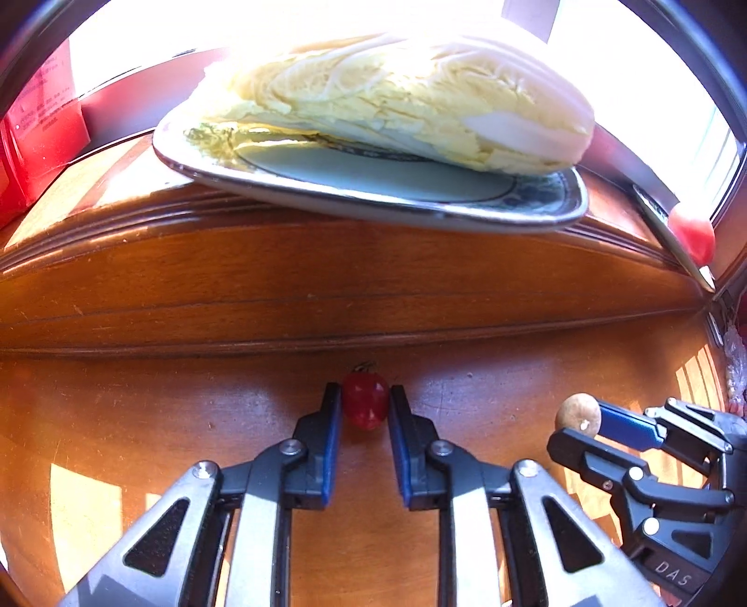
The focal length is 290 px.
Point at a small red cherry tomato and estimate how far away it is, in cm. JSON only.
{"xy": [365, 405], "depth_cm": 11.1}
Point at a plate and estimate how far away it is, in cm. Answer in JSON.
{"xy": [374, 206], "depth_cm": 4.4}
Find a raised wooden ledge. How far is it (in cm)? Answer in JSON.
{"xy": [327, 262], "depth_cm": 10.7}
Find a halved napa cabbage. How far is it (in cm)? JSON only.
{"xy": [397, 103], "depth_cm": 6.0}
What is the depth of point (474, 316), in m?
0.158
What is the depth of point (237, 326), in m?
0.133
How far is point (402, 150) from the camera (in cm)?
7.8
